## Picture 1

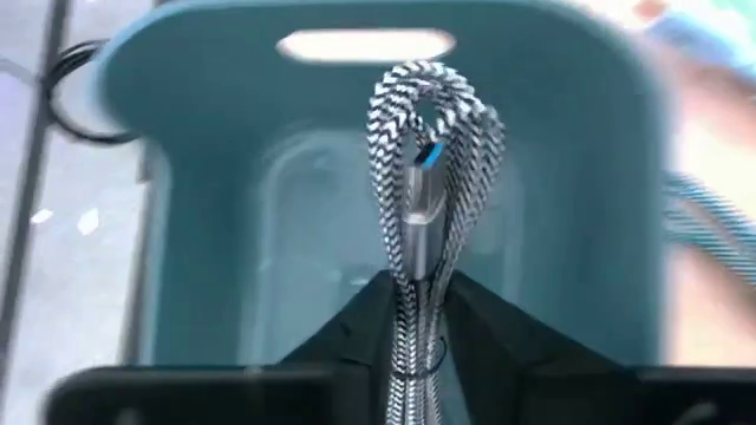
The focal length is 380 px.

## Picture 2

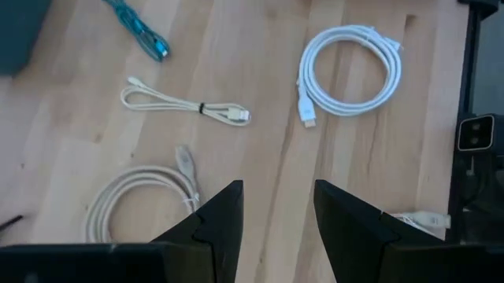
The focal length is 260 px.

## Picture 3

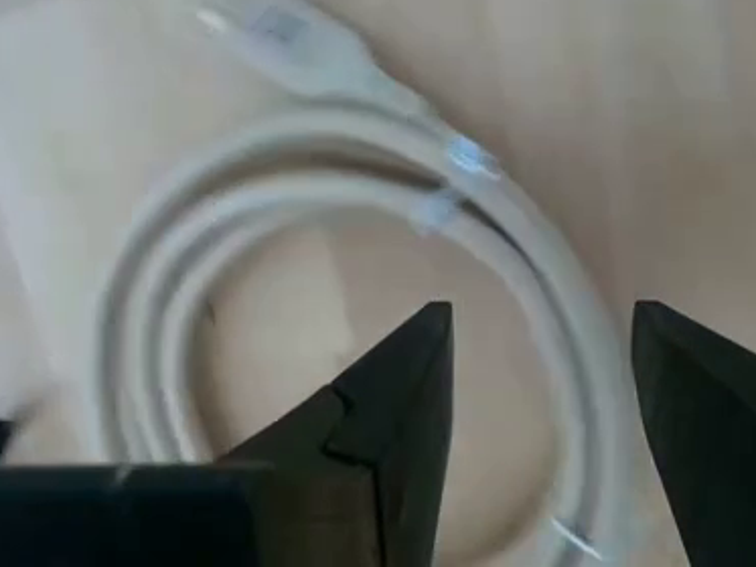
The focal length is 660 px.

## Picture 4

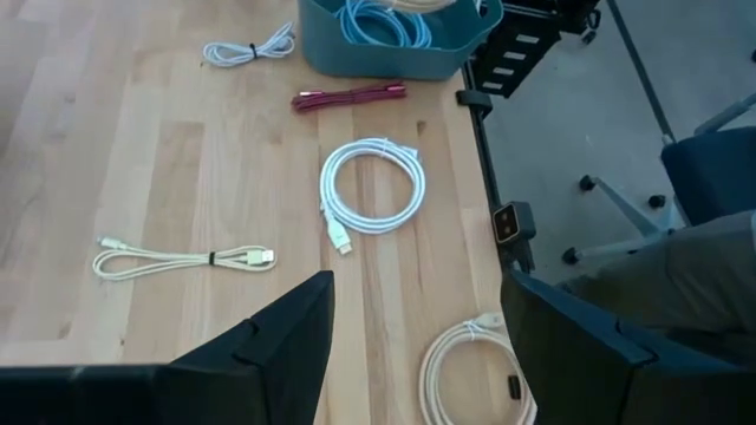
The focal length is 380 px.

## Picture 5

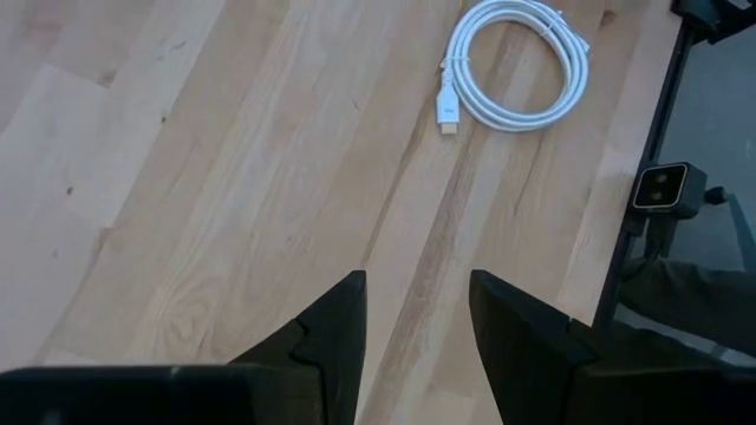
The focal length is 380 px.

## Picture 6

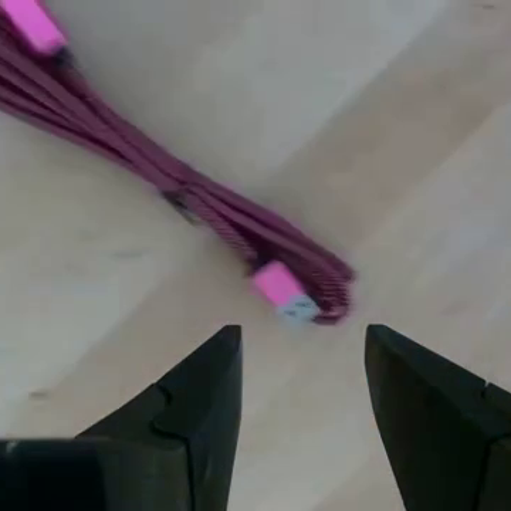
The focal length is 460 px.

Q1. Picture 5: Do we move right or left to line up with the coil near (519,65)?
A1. Right

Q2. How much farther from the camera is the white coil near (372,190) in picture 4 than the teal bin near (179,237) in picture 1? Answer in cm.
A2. 35.7 cm

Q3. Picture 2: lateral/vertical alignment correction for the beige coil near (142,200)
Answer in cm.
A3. 15.3 cm left, 12.1 cm down

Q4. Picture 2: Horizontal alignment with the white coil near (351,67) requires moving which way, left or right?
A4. Right

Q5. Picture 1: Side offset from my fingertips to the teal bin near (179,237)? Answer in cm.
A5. 8.1 cm left

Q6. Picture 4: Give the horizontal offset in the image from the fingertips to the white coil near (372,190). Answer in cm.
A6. 2.2 cm left

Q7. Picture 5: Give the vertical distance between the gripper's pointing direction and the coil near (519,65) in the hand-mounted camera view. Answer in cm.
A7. 6.7 cm up

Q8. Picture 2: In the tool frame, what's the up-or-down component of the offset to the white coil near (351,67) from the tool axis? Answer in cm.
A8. 3.5 cm up

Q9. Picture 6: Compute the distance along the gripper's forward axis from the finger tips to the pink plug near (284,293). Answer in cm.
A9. 6.2 cm

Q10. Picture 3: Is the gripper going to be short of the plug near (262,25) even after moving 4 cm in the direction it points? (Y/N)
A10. Y

